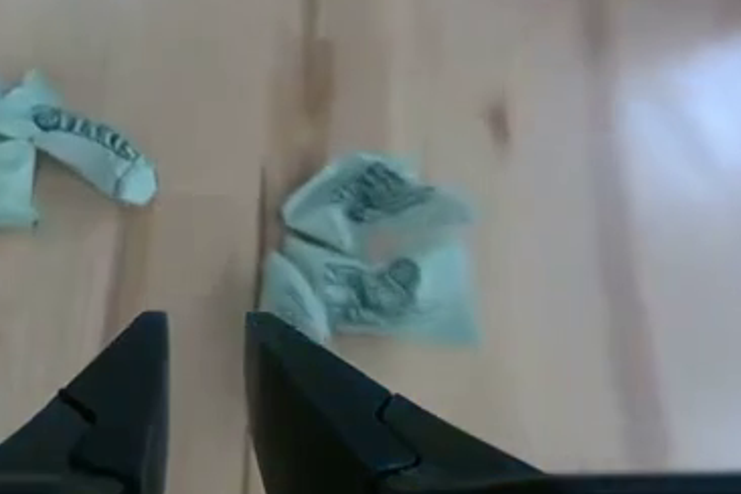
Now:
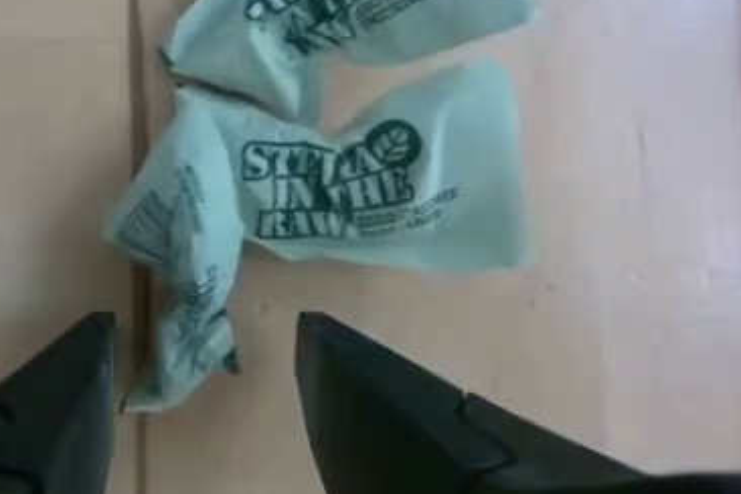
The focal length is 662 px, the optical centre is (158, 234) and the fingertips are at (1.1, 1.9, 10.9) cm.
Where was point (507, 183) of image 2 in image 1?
[464, 300]
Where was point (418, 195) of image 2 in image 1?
[415, 301]
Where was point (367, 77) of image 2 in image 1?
[388, 239]
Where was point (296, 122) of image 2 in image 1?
[351, 257]
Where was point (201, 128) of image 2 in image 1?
[299, 255]
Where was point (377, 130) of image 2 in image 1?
[394, 264]
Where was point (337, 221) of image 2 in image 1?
[372, 314]
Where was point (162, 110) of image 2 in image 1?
[276, 243]
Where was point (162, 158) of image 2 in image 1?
[278, 269]
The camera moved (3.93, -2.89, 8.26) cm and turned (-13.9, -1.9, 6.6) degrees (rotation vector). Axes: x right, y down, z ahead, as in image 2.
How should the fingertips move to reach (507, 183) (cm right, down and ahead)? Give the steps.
In image 1: (464, 300)
Lens distortion: small
Without the rotation = (464, 300) rotated by (13.9, 1.9, -6.6) degrees = (491, 100)
Shift in y = 100 - 183 = -83 px
Pixels from centre = 100 - 234 = -134 px
Depth = (focal length * move down - pixels from centre * move ahead) / shift = (662 * (-2.89) - (-134) * 8.26) / (-83) = (-1913.18 - (-1106.84)) / (-83) = -806.34 / (-83) = 9.7 cm
Right of the camera = (x - centre x) * depth / focal length = (507 - 158) * 9.7 / 662 = 5.1 cm
Down from the camera = (y - centre y) * depth / focal length = (183 - 234) * 9.7 / 662 = -0.7 cm
Offset = (right, down, depth) - fingertips = (5.1, -0.7, 9.7) - (1.1, 1.9, 10.9) = (4.0, -2.6, -1.2) cm
Would the fingertips close on that exact spot? no
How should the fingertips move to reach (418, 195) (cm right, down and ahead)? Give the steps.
In image 1: (415, 301)
Lens distortion: small
Without the rotation = (415, 301) rotated by (13.9, 1.9, -6.6) degrees = (440, 107)
Shift in y = 107 - 195 = -88 px
Pixels from centre = 107 - 234 = -127 px
Depth = (focal length * move down - pixels from centre * move ahead) / shift = (662 * (-2.89) - (-127) * 8.26) / (-88) = (-1913.18 - (-1049.02)) / (-88) = -864.16 / (-88) = 9.8 cm
Right of the camera = (x - centre x) * depth / focal length = (418 - 158) * 9.8 / 662 = 3.8 cm
Down from the camera = (y - centre y) * depth / focal length = (195 - 234) * 9.8 / 662 = -0.6 cm
Offset = (right, down, depth) - fingertips = (3.8, -0.6, 9.8) - (1.1, 1.9, 10.9) = (2.7, -2.5, -1.1) cm
Would the fingertips close on that exact spot? no
